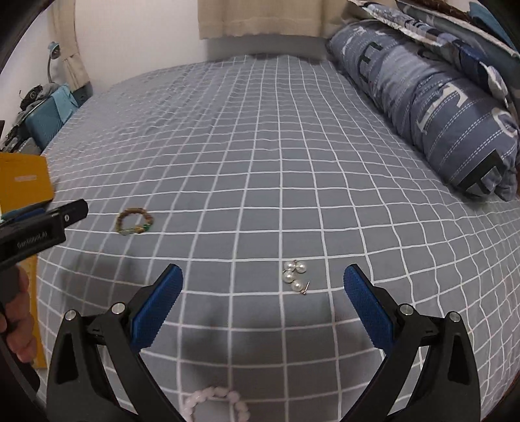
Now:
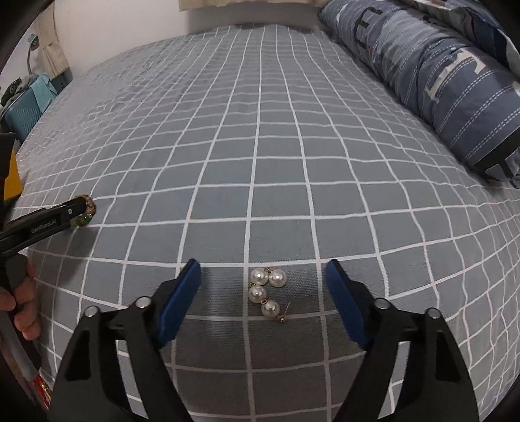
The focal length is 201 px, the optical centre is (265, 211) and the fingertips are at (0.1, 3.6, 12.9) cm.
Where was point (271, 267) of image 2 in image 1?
[296, 260]
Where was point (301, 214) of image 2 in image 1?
[315, 228]
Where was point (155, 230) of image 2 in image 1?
[212, 237]
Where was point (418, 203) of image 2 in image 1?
[398, 219]
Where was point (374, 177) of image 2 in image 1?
[367, 202]
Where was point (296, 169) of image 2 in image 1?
[311, 198]
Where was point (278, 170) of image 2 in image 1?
[298, 198]
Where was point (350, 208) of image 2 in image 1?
[348, 224]
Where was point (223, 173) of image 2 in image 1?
[259, 200]
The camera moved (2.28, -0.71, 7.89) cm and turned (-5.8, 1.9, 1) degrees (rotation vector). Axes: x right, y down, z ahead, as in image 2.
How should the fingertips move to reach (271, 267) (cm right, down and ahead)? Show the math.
Same point in image 1: (296, 260)
Lens distortion: small
With the camera's turn undone = (296, 260) rotated by (5.8, -1.9, -1) degrees = (289, 238)
Disparity in y = 238 - 267 = -29 px
Pixels from centre = 238 - 211 = 27 px
Depth = (focal length × move down - pixels from centre × move ahead) / disparity = (201 × (-0.71) - 27 × 7.89) / (-29) = (-142.71 - 213.03) / (-29) = -355.74 / (-29) = 12.3 cm
Right of the camera = (x - centre x) × depth / focal length = (271 - 265) × 12.3 / 201 = 0.4 cm
Down from the camera = (y - centre y) × depth / focal length = (267 - 211) × 12.3 / 201 = 3.4 cm
Offset = (right, down, depth) - fingertips = (0.4, 3.4, 12.3) - (0.1, 3.6, 12.9) = (0.3, -0.2, -0.6) cm
Would the fingertips close on that exact spot? yes
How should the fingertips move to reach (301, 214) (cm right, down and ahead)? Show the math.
Same point in image 1: (315, 228)
Lens distortion: small
With the camera's turn undone = (315, 228) rotated by (5.8, -1.9, -1) degrees = (308, 207)
Disparity in x = 308 - 301 = 7 px, too small to triangulate
Depth ≈ 15.7 cm
Right of the camera = (x - centre x) × depth / focal length = (301 - 265) × 15.7 / 201 = 2.8 cm
Down from the camera = (y - centre y) × depth / focal length = (214 - 211) × 15.7 / 201 = 0.2 cm
Offset = (right, down, depth) - fingertips = (2.8, 0.2, 15.7) - (0.1, 3.6, 12.9) = (2.7, -3.4, 2.8) cm
Would the fingertips close on that exact spot? no
